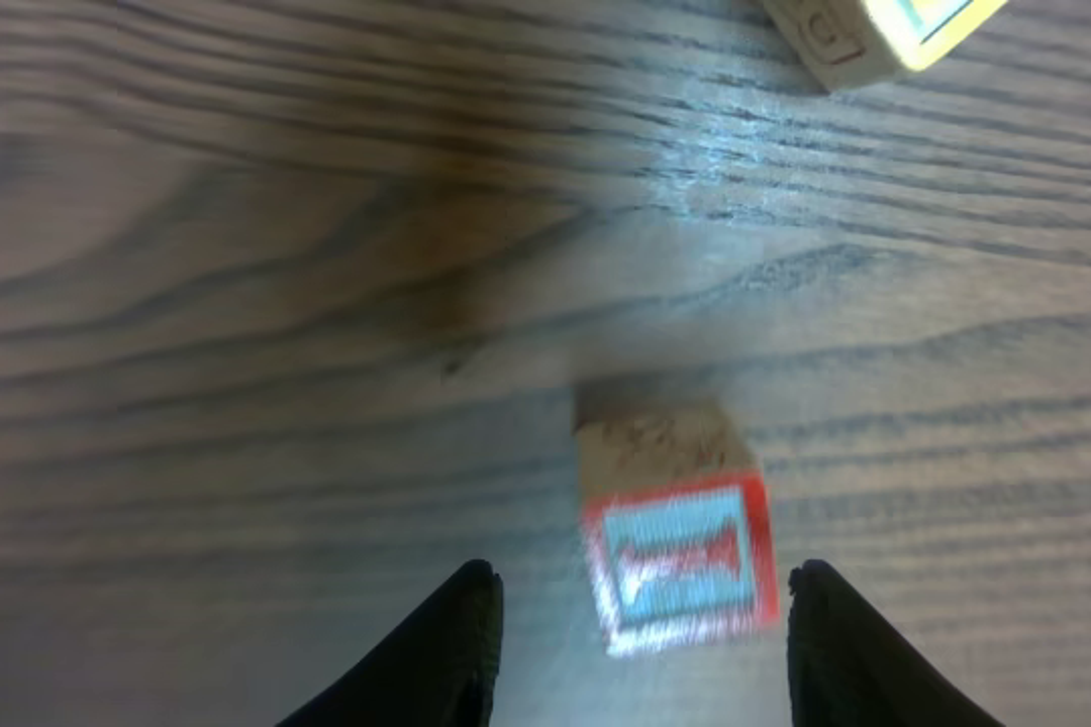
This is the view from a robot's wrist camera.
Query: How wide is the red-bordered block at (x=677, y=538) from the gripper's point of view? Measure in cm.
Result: 2.8 cm
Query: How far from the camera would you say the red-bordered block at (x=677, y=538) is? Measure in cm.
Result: 10.1 cm from the camera.
